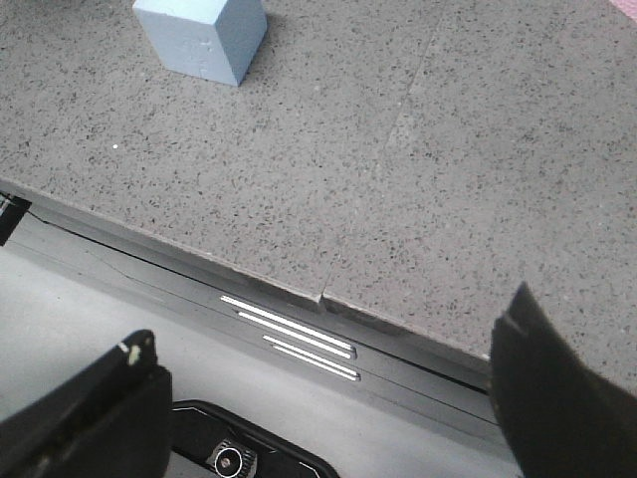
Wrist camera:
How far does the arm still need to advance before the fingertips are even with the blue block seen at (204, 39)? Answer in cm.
24.1
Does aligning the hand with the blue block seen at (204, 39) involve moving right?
no
